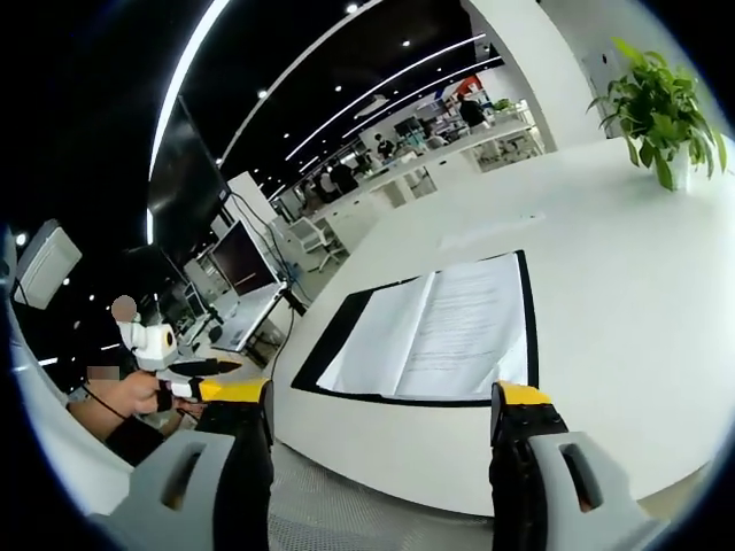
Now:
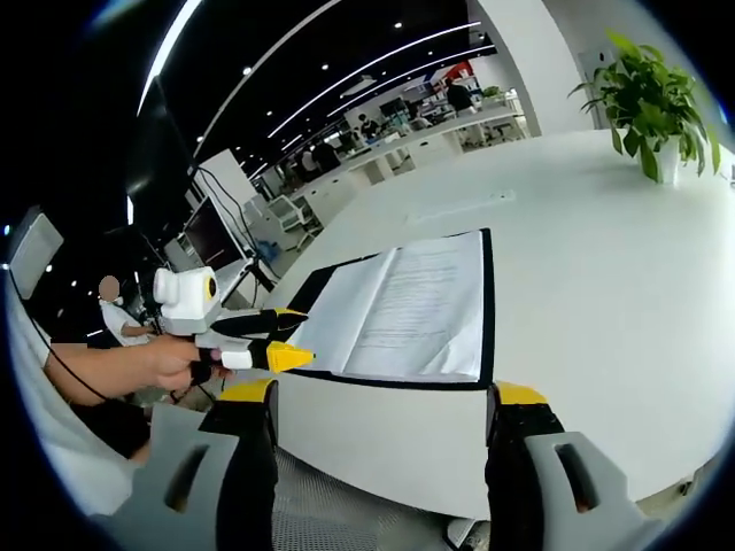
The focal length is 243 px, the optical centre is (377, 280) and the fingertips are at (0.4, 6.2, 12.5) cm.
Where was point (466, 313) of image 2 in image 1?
[511, 334]
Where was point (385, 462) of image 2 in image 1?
[441, 476]
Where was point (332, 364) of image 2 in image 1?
[382, 387]
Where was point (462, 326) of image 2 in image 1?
[508, 346]
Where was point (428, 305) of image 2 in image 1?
[474, 328]
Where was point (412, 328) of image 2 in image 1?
[461, 350]
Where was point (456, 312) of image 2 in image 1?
[502, 333]
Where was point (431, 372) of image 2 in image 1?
[483, 391]
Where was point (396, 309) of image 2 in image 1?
[443, 332]
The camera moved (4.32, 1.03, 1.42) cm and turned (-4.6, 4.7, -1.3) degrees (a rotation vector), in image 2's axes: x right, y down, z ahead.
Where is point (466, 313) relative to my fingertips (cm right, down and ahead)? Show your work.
In image 1: (511, 334)
Lens distortion: too large to triangulate
Estimated depth ≈ 29.6 cm
Right of the camera ≈ 11.5 cm
Down from the camera ≈ 4.3 cm
From the fingertips = (right, down, depth) - fingertips = (11.5, 4.3, 29.6) - (0.4, 6.2, 12.5) = (11.1, -1.9, 17.1) cm
Would the fingertips close on that exact spot? no
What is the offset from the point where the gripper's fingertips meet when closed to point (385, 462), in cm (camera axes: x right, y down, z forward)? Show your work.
In image 1: (441, 476)
Lens distortion: too large to triangulate
Estimated depth ≈ 20.4 cm
Right of the camera ≈ 0.8 cm
Down from the camera ≈ 19.1 cm
From the fingertips = (right, down, depth) - fingertips = (0.8, 19.1, 20.4) - (0.4, 6.2, 12.5) = (0.4, 12.9, 7.9) cm
Would the fingertips close on that exact spot? no
